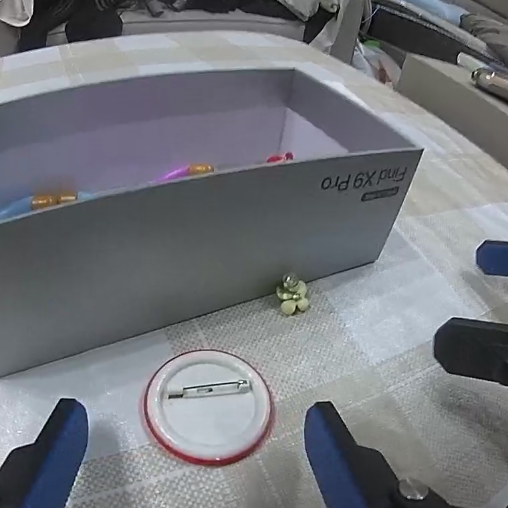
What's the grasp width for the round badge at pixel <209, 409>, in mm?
Edge to edge, the round badge at pixel <209, 409> spans 42 mm.
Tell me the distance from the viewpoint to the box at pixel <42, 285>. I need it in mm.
The z-distance from the camera to the box at pixel <42, 285> is 114 mm.
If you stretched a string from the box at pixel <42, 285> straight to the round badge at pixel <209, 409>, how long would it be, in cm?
The Euclidean distance from the box at pixel <42, 285> to the round badge at pixel <209, 409> measures 6.6 cm.
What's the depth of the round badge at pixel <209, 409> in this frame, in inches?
From the lens, the round badge at pixel <209, 409> is about 5.2 in away.
